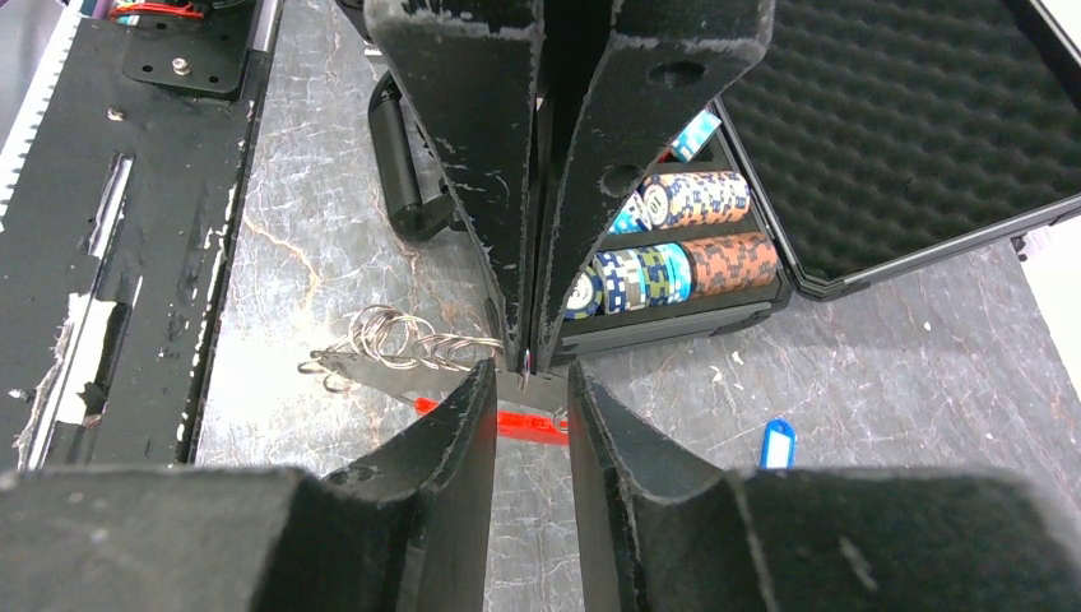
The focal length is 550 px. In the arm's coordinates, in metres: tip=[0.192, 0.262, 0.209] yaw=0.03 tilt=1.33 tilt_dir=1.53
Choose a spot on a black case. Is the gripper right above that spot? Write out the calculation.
Black case: at (963, 177)
Going straight down, the gripper lands at: (441, 472)
Error right in the image ≈ 0.329 m
Error up in the image ≈ 0.191 m
Image right, in the arm's axes = (cos(yaw), sin(yaw)) = (cos(0.03), sin(0.03)) = (1.000, 0.030)
Image up, in the arm's axes = (-sin(yaw), cos(yaw)) = (-0.030, 1.000)
Move = error right × image right + error up × image up = 0.329 × (1.000, 0.030) + 0.191 × (-0.030, 1.000) = (0.323, 0.201) m
Goal = tip + move = (0.192, 0.262) + (0.323, 0.201) = (0.515, 0.463) m
Length of the move = √(0.323² + 0.201²) = 0.380 m
Lined up (within 0.02 m)? 0.380 ≥ 0.02, so no
